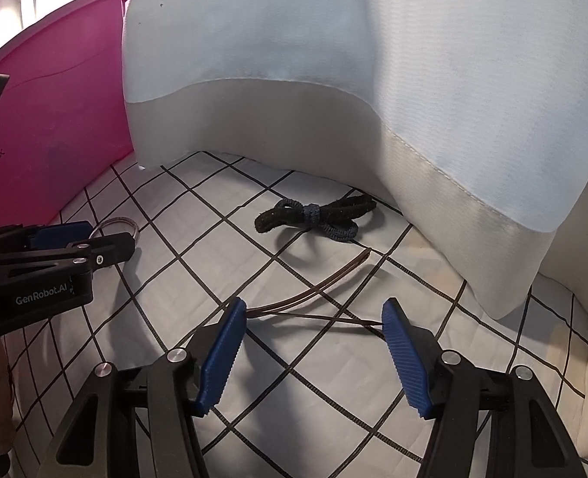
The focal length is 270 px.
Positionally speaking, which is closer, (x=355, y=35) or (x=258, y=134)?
(x=355, y=35)

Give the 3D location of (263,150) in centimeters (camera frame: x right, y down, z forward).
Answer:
(-2.5, -6.8, 19.9)

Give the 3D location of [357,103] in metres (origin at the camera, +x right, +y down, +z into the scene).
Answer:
(0.035, -0.077, 0.135)

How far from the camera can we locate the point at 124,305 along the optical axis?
5.28 inches

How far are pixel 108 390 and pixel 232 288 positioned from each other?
8.7cm

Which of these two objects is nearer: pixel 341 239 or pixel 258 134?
pixel 341 239

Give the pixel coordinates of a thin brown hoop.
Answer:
(312, 293)

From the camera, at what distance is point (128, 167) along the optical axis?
22.4cm

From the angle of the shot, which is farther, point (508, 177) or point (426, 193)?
point (426, 193)

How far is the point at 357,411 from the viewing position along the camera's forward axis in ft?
0.310

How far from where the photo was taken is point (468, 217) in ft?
0.284

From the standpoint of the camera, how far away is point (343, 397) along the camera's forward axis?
0.099m

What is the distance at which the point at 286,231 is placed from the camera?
159mm

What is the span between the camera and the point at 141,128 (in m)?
0.189

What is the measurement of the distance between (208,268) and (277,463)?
10.7 cm

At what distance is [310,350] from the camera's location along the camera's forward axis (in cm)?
11.4

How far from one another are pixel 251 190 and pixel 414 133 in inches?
4.70

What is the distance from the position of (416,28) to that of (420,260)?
4.61 inches
